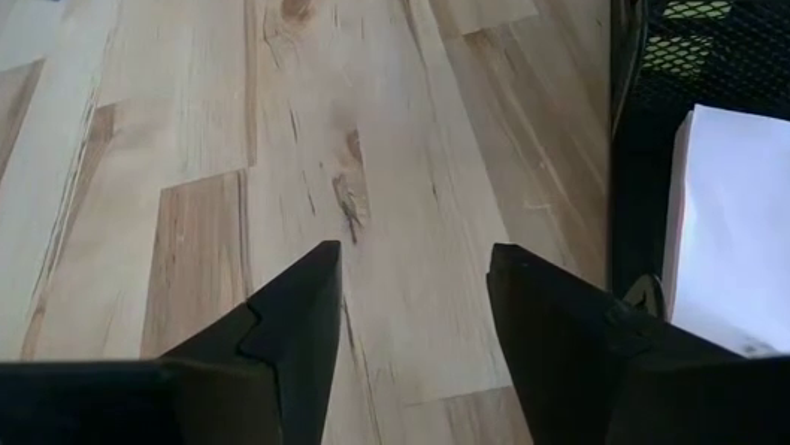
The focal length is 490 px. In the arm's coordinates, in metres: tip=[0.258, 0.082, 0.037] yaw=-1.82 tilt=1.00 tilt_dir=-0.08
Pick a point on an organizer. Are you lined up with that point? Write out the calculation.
Organizer: at (729, 44)
Where the gripper would land if lowered vertically: (450, 331)
Error right in the picture ≈ 0.089 m
Error up in the picture ≈ 0.062 m
Picture right, in the arm's axes = (cos(yaw), sin(yaw)) = (cos(-1.82), sin(-1.82)) = (-0.247, -0.969)
Picture up, in the arm's axes = (-sin(yaw), cos(yaw)) = (0.969, -0.247)
Move = error right * picture right + error up * picture up = 0.089 * (-0.247, -0.969) + 0.062 * (0.969, -0.247) = (0.038, -0.102) m
New position = tip + move = (0.258, 0.082) + (0.038, -0.102) = (0.296, -0.020) m
Distance to move = sqrt(0.038^2 + (-0.102)^2) = 0.109 m
Lined up (within 0.02 m)? 0.109 >= 0.02, so no
